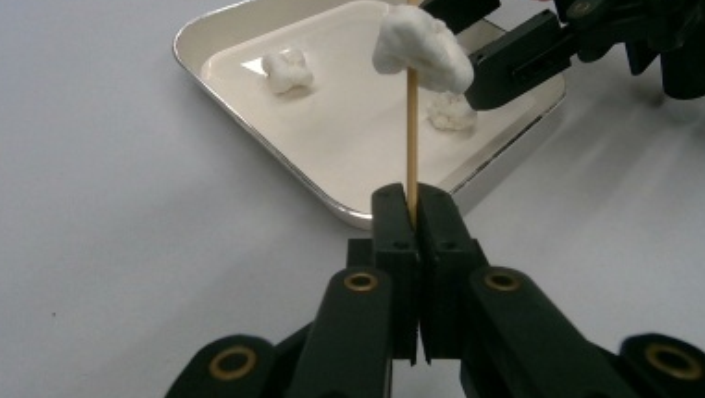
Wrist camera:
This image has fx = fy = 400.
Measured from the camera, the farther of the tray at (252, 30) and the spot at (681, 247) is the tray at (252, 30).
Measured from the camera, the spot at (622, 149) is 19.4 centimetres away.
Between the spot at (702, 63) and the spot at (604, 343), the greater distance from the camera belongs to the spot at (702, 63).
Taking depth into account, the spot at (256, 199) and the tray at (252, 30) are 10.7 centimetres apart.
